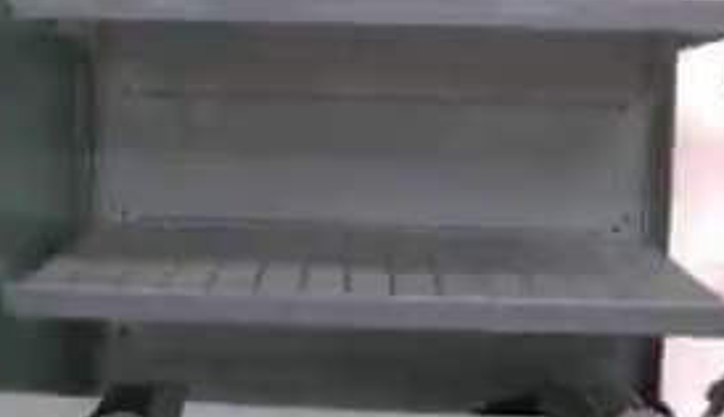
What's the z-distance of the spot at pixel 64,312 from the camera, in feet? Number only. 3.4
Depth estimate for the spot at pixel 43,265, please. Use feet. Number only. 3.8
Tell me the distance between the camera and the spot at pixel 476,199. Use feet. Number only. 4.6
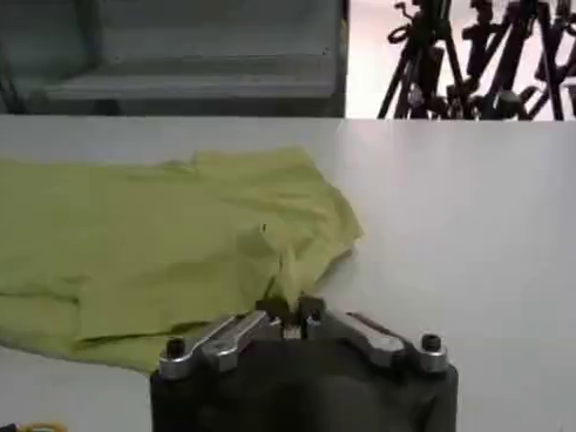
What's the z-distance of the T-shirt at 124,236 from the camera, in feet? Number only. 1.2
Depth estimate for the spot at pixel 323,233, please. Use feet. Number only. 1.1
Tell me the distance between the camera and the spot at pixel 444,150. Use feet. Number only. 1.7
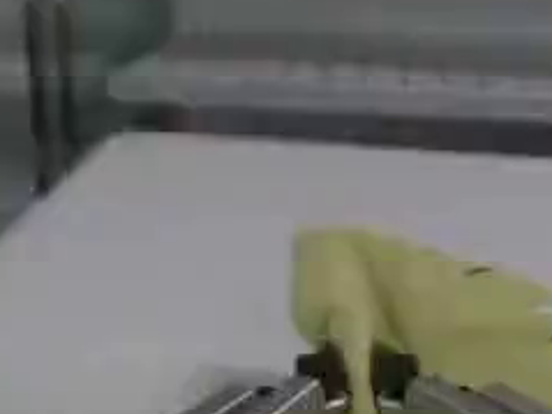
What's the z-distance of the spot at pixel 271,218 from the camera, in feet? Number only. 1.5
Depth estimate for the spot at pixel 202,63, please. Use feet. Number only. 3.8
Tell me the distance between the camera and the spot at pixel 12,47. Use feet. Number only. 3.9
